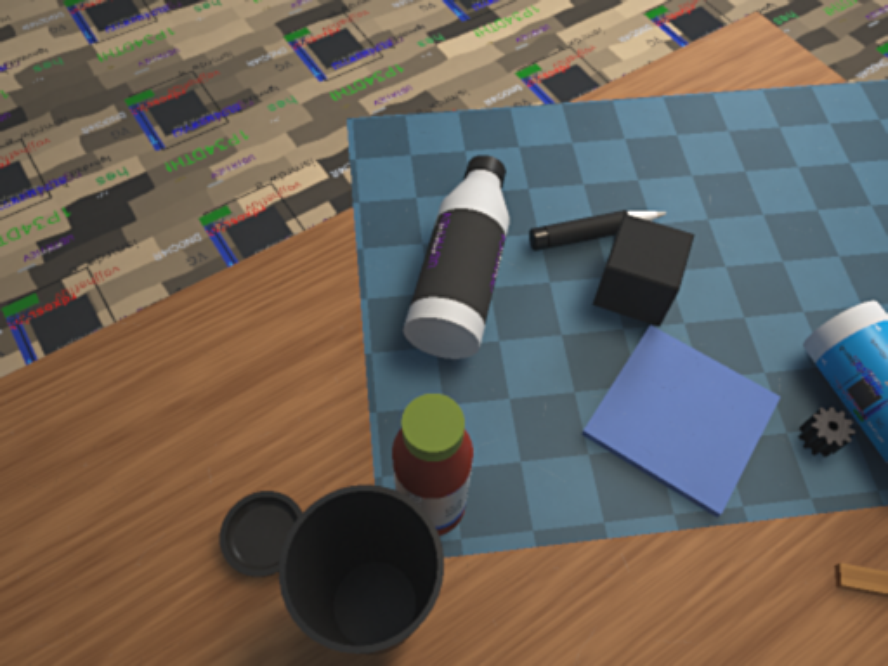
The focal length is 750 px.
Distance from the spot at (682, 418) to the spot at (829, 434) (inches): 3.5
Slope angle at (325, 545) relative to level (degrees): 84
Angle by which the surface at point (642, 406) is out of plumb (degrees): 90
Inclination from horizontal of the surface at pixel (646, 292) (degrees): 90
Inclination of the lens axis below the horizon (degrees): 60
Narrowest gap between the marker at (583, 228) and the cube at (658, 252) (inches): 0.4
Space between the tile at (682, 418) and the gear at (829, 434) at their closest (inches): 0.8
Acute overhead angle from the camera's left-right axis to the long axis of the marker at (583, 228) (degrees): 14
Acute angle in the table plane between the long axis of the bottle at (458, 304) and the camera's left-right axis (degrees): 77
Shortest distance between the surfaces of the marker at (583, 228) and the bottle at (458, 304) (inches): 0.7
